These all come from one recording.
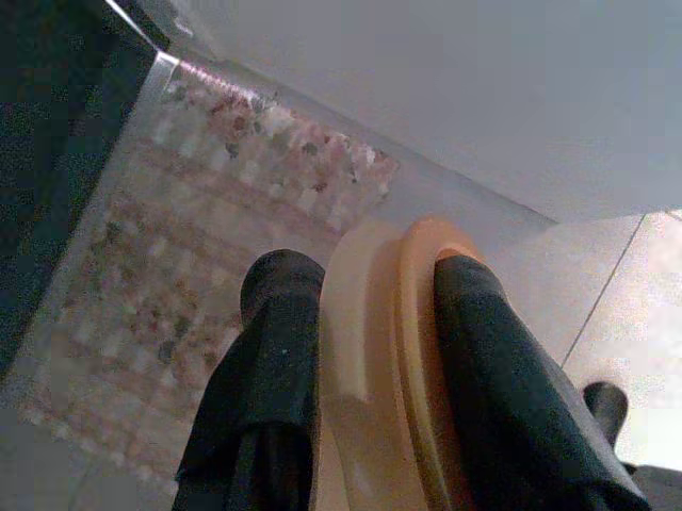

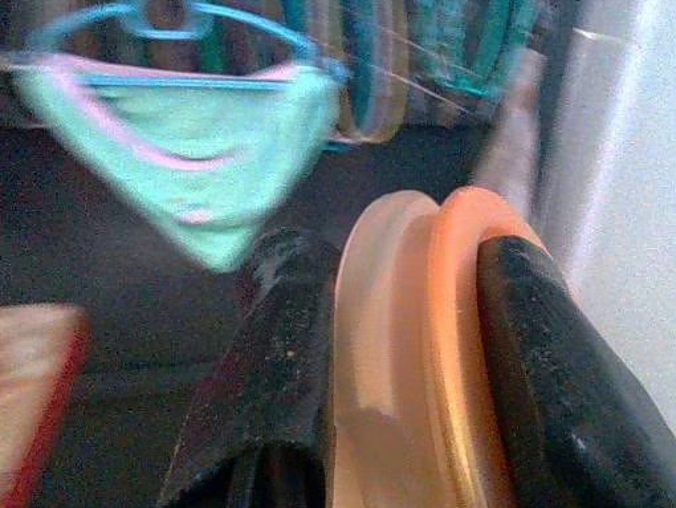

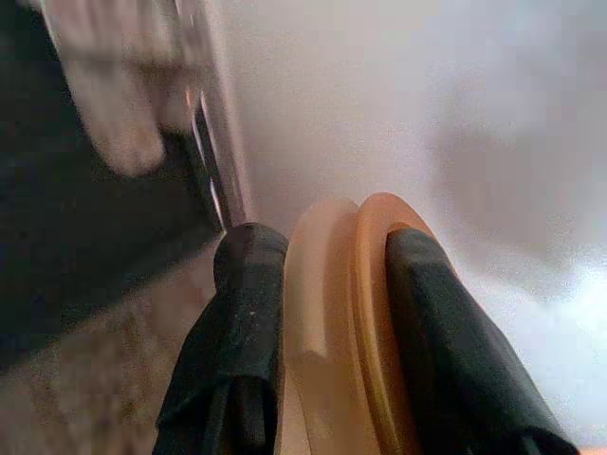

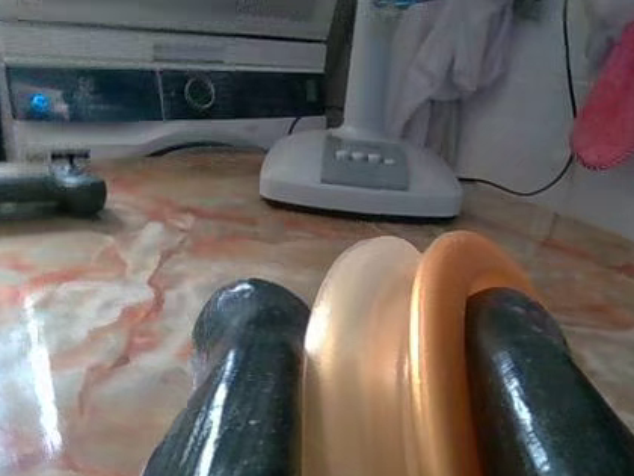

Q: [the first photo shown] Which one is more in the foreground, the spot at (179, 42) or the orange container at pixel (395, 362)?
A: I'd say the orange container at pixel (395, 362).
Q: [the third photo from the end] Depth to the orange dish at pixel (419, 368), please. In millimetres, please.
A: About 76 millimeters.
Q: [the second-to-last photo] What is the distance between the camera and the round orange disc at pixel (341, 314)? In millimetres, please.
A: The depth is 71 millimeters.
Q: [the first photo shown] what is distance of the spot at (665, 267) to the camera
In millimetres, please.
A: Roughly 648 millimeters from the viewpoint.
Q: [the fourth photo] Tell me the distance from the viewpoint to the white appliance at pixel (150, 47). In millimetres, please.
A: Close to 956 millimeters.
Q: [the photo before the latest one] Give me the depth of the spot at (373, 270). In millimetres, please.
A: Around 76 millimeters.
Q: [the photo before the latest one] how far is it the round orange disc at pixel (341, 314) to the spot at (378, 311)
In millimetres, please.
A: Straight line: 7 millimeters.
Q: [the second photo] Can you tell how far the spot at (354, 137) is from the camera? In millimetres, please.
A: Its depth is about 535 millimeters.
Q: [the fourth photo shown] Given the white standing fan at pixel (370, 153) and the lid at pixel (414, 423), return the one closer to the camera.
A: The lid, it seems.
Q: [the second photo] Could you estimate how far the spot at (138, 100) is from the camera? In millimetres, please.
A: That's 478 millimeters.
